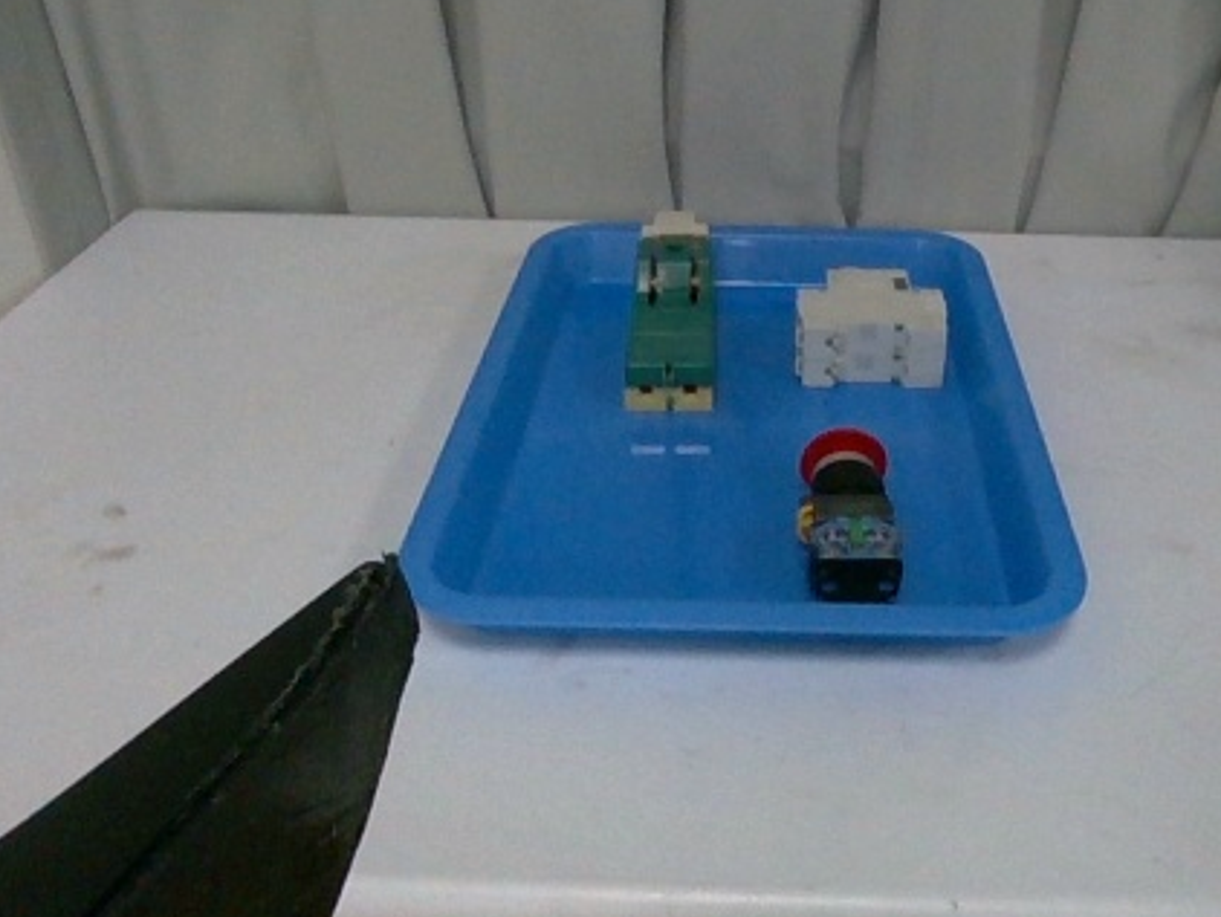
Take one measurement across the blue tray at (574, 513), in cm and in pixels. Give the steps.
True size ~ 25.9 cm
Edge pixels: (455, 426), (1039, 438)
Size in pixels = sqrt((1039 - 455)**2 + (438 - 426)**2) = 584 px
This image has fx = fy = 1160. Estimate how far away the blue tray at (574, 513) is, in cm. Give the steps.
Depth = focal length * true size / size in pixels = 1160 * 25.9 / 584 = 51.4 cm
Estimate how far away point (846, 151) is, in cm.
73.9
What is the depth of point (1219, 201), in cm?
73.5
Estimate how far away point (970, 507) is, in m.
0.518
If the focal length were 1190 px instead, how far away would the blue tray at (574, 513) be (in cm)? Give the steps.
Depth = focal length * true size / size in pixels = 1190 * 25.9 / 584 = 52.8 cm
